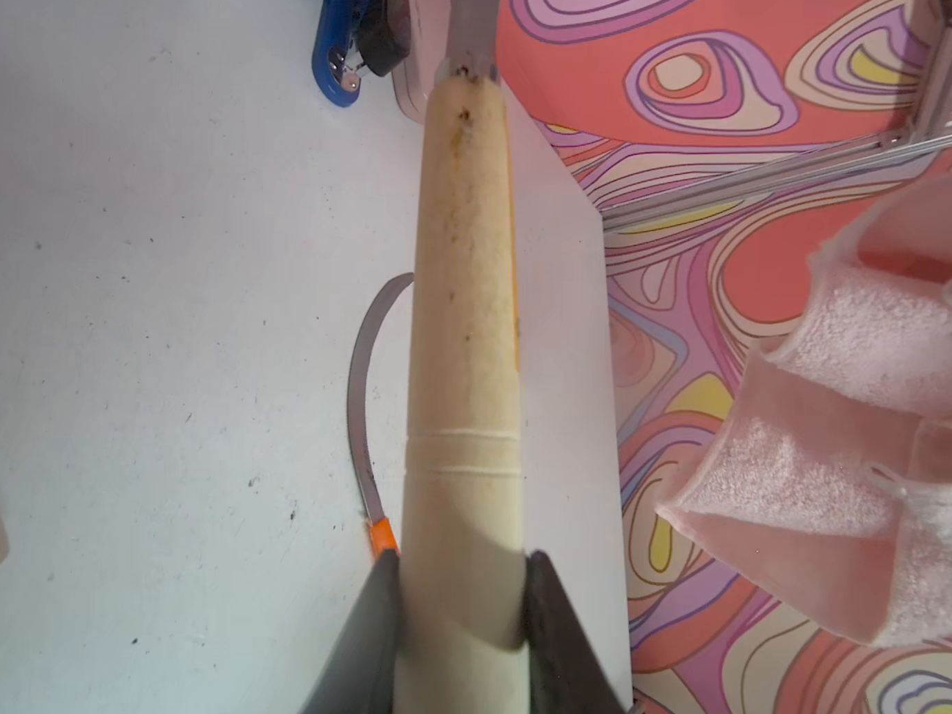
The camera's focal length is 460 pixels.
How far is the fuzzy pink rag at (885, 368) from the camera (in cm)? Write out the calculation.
Actual size: about 19.9 cm
Edges: (885, 199), (885, 645)
Apparent size = 645 - 199 = 446 px
Distance from the camera = focal length * actual size / apparent size = 460 * 19.9 / 446 = 20.5 cm
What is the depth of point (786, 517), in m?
0.248
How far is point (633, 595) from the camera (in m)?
0.709
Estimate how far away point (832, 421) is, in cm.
23.0
